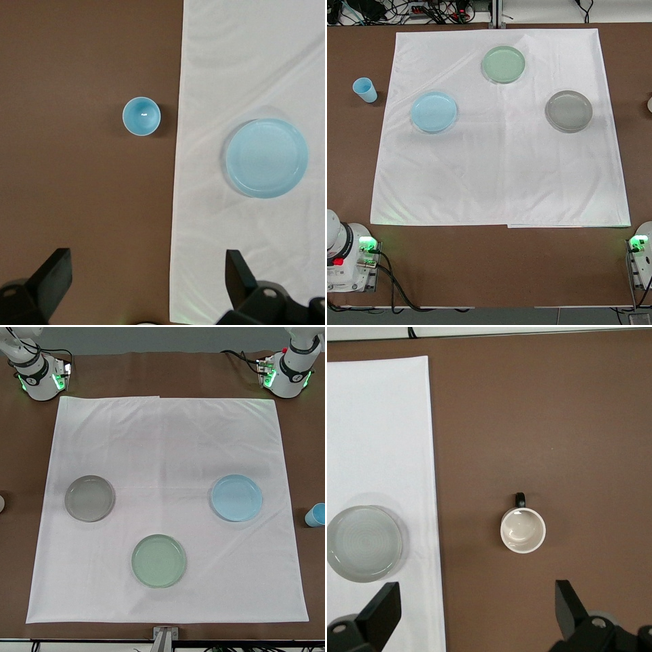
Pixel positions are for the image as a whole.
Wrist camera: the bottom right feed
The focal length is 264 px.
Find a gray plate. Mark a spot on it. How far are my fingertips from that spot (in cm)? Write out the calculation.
Where the fingertips would meet: at (477, 585), depth: about 16.4 cm
Gray plate: at (364, 542), depth: about 62.6 cm
Ahead = object depth - fingertip depth = 62.6 - 16.4 = 46.2 cm
Right of the fingertips: about -30.3 cm
Down from the fingertips: about 6.7 cm
Straight-line distance = sqrt(ahead^2 + right^2 + down^2) = sqrt(46.2^2 + (-30.3)^2 + 6.7^2) = 55.7 cm
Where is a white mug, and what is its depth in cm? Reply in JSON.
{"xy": [522, 530], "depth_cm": 62.8}
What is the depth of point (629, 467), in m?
0.626
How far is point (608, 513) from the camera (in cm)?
62.9
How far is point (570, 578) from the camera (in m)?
0.635
